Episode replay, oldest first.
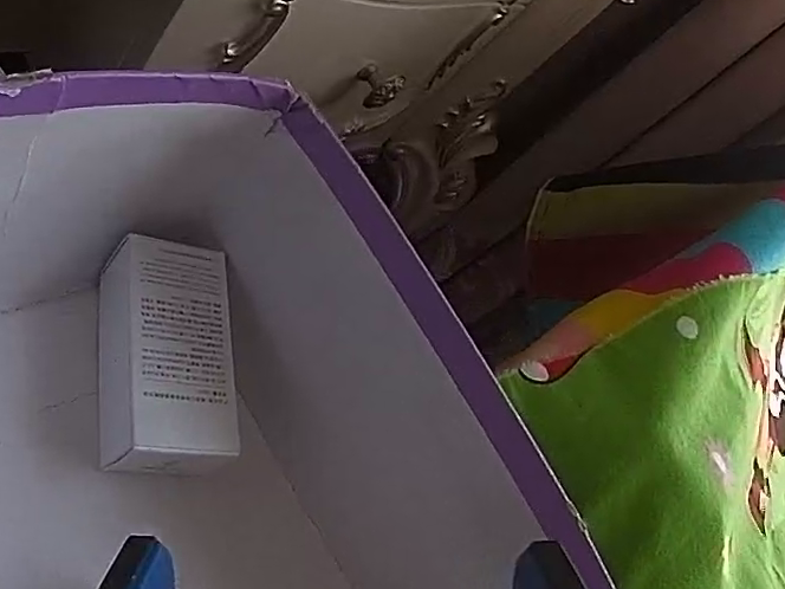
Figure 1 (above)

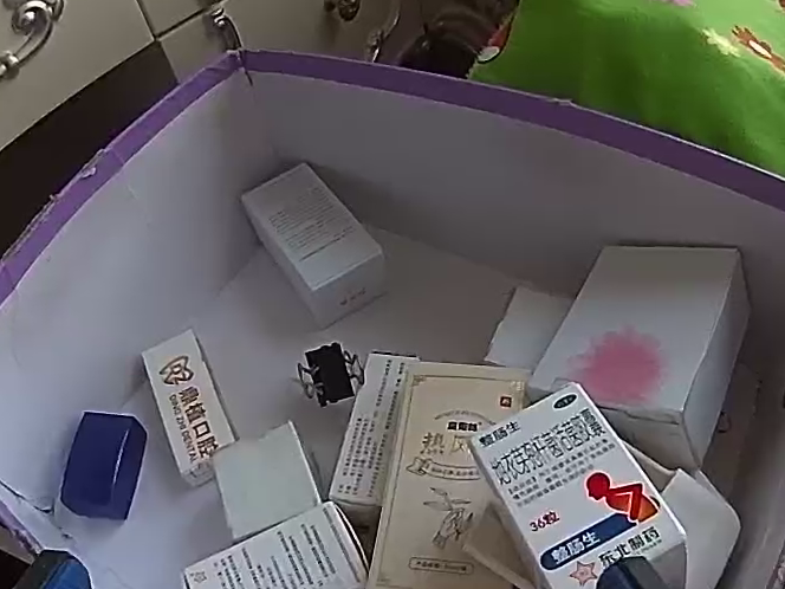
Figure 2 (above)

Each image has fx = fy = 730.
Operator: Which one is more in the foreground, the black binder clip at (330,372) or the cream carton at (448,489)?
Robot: Looking at the black binder clip at (330,372) and the cream carton at (448,489), what sits nearer the lens is the cream carton.
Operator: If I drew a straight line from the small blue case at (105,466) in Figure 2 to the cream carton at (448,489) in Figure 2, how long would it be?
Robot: The small blue case at (105,466) in Figure 2 and the cream carton at (448,489) in Figure 2 are 16.6 centimetres apart.
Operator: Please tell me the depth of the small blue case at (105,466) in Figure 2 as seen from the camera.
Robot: Along the camera's viewing axis, the small blue case at (105,466) in Figure 2 is 33.0 centimetres out.
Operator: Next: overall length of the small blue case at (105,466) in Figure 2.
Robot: Physically, the small blue case at (105,466) in Figure 2 is about 5.2 centimetres in length.
